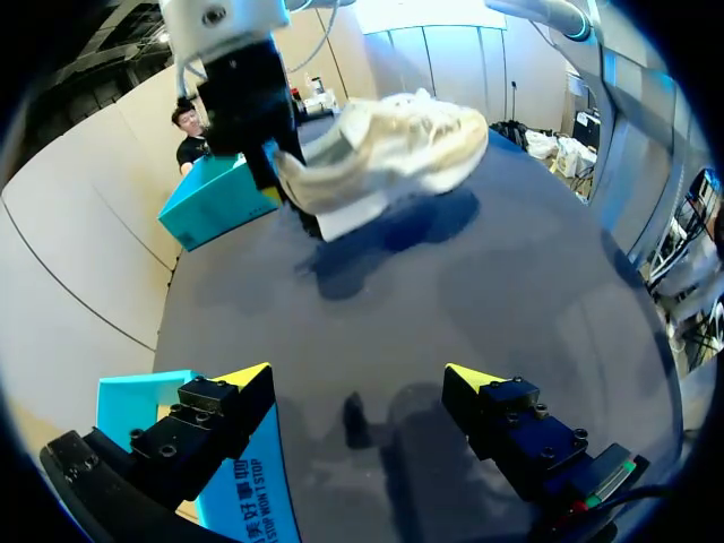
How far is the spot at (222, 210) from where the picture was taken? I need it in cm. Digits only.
47.5
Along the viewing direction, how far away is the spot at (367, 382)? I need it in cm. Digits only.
26.0
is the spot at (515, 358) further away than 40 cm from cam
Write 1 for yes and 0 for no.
0
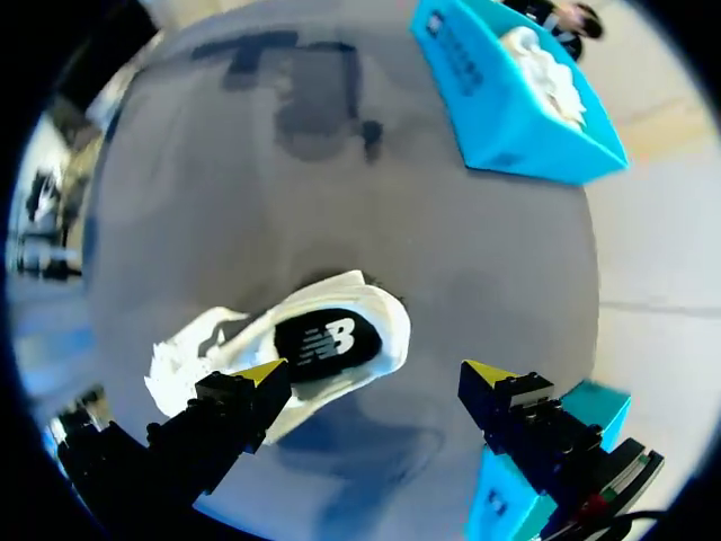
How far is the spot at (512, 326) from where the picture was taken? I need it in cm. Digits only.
28.0
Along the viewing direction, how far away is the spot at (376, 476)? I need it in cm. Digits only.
24.5
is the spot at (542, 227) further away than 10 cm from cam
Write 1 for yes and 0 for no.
1
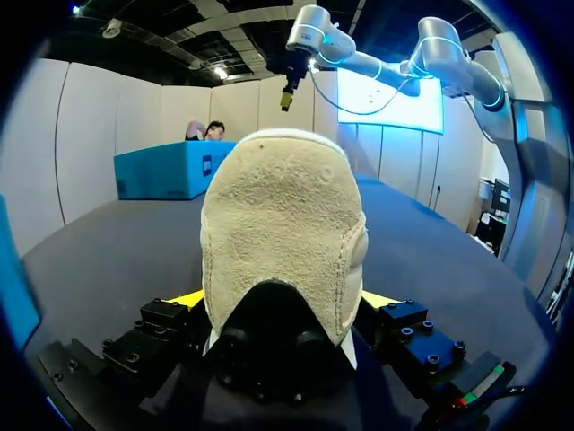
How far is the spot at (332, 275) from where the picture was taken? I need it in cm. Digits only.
5.7
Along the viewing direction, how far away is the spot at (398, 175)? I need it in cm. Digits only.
191.4
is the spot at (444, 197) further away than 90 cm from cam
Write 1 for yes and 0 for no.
1
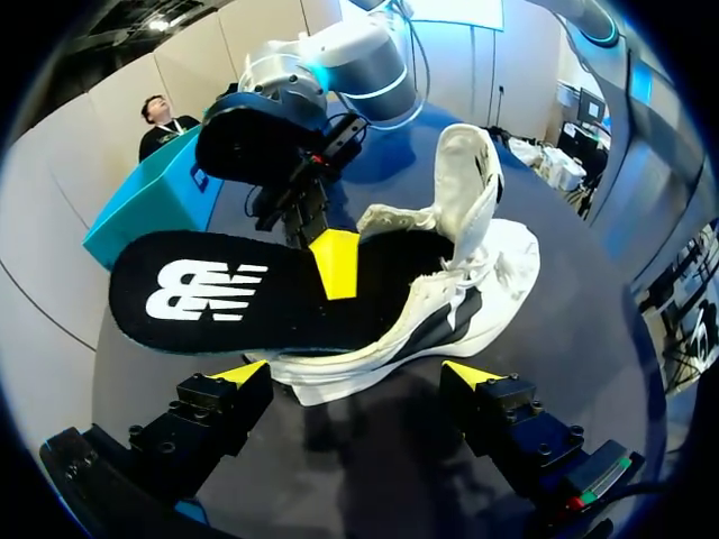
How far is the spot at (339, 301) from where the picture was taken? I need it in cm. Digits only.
13.6
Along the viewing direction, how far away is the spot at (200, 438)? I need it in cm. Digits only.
4.4
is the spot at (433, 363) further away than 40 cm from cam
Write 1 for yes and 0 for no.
0
